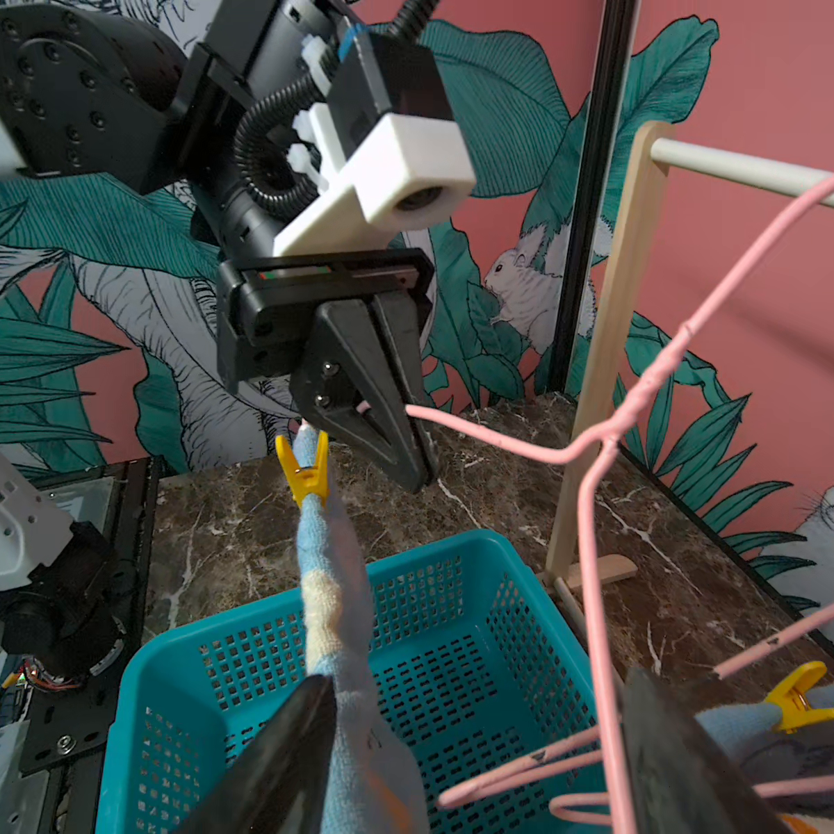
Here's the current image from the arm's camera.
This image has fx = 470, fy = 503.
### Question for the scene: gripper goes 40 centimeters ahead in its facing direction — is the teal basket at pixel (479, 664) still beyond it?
No.

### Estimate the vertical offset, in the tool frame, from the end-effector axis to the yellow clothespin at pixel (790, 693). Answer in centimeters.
Down 13.3 centimeters.

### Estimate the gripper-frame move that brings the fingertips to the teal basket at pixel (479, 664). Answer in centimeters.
Right 0.6 centimeters; down 33.8 centimeters; forward 27.4 centimeters.

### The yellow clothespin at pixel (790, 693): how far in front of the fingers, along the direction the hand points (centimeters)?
9.7 centimeters.

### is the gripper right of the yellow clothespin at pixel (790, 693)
No.

